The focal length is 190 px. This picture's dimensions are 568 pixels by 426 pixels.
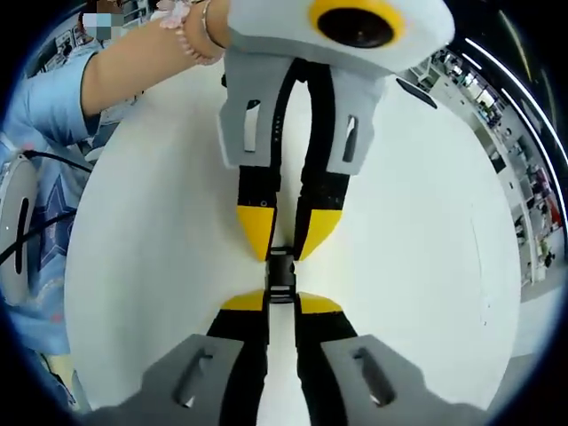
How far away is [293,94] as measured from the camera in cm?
22.1

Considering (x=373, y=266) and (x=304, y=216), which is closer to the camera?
(x=304, y=216)

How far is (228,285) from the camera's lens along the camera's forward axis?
12.0 centimetres

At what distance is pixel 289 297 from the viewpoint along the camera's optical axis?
0.409ft

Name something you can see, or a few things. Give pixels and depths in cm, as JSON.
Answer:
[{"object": "table", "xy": [426, 231], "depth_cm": 16.5}]

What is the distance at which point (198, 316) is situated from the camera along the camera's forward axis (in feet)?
0.350

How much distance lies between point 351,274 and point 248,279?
0.080 metres

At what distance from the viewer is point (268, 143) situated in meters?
0.091

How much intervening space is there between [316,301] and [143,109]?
30.2 cm

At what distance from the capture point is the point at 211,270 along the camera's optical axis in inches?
4.80

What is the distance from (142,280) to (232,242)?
8.2cm

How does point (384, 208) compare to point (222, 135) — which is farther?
point (384, 208)

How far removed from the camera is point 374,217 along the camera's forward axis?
0.524 ft

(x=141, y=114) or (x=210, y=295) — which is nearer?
(x=210, y=295)

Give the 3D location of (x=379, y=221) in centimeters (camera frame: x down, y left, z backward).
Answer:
(0.9, -9.0, -15.9)

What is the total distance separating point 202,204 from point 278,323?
10.7 centimetres

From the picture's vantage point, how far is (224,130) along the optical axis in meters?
0.084

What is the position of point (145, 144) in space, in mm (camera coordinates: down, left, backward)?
(-76, 154, -155)
